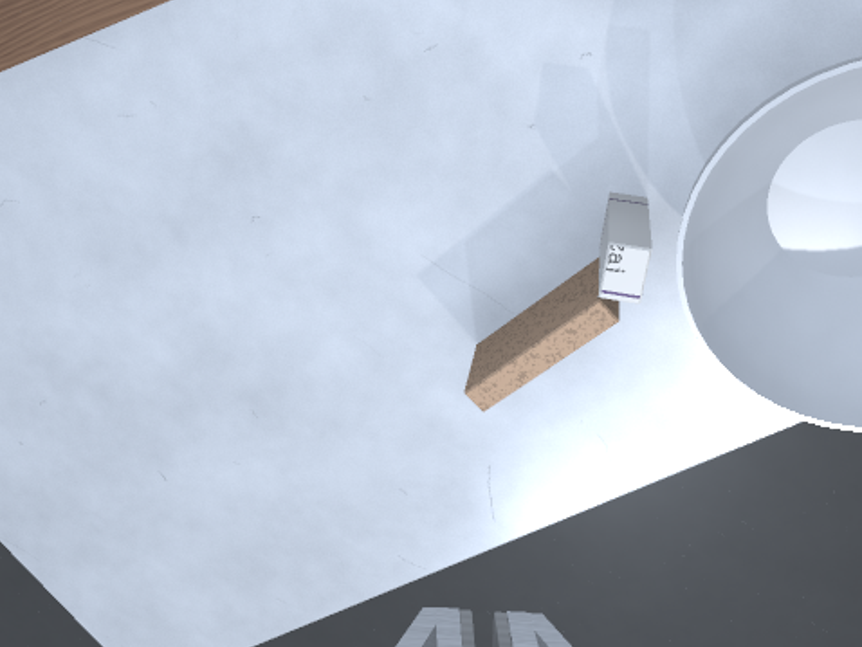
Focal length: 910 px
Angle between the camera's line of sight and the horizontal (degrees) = 58
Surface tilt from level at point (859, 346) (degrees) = 49
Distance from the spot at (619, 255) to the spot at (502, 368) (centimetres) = 7.6
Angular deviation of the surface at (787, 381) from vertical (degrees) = 23
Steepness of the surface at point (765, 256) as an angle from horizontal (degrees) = 41
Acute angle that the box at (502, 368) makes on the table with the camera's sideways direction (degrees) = 44
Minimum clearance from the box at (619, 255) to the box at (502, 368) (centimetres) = 0.6
